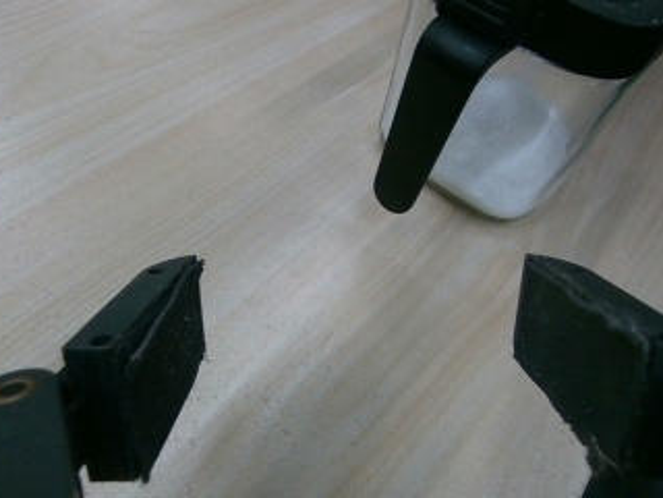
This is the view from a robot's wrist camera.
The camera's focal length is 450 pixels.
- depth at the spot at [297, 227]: 17 cm
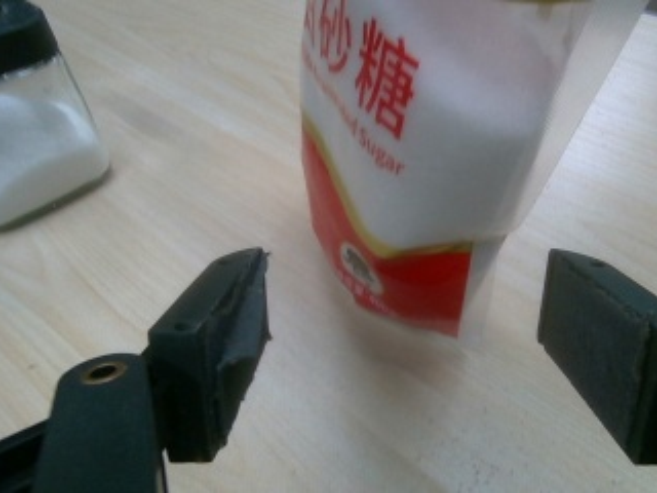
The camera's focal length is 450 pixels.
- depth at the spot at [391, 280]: 14 cm
